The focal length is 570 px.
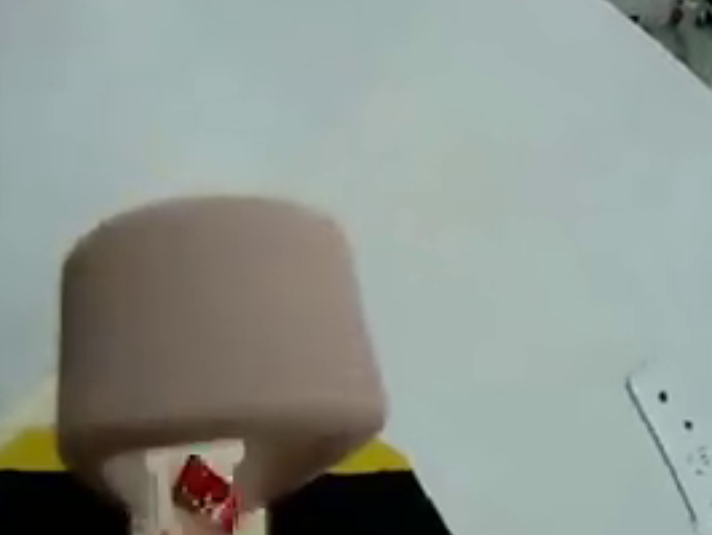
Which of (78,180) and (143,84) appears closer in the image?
(78,180)

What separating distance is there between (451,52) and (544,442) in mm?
462

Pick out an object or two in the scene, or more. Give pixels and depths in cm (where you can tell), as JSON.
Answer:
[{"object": "snacks", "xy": [207, 493], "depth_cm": 25.9}, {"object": "socket strip", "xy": [694, 474]}]

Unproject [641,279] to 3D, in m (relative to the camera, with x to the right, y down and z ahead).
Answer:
(0.260, 0.021, 0.466)

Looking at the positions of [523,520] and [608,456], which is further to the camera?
[608,456]

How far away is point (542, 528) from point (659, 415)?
14.0 centimetres

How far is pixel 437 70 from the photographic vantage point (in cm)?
59.7

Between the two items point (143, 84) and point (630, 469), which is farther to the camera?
point (143, 84)

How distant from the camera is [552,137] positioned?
56.7 centimetres

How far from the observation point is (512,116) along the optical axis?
575mm

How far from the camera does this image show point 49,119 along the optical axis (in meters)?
0.412

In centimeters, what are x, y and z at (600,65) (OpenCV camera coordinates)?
(36.6, -26.4, 72.3)

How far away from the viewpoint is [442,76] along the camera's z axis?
59.3cm

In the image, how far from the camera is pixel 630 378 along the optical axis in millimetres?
395

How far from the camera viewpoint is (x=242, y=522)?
10.48 inches

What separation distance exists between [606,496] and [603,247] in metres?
0.226

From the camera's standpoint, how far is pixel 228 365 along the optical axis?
5.3 cm

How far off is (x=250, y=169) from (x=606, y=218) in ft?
1.101
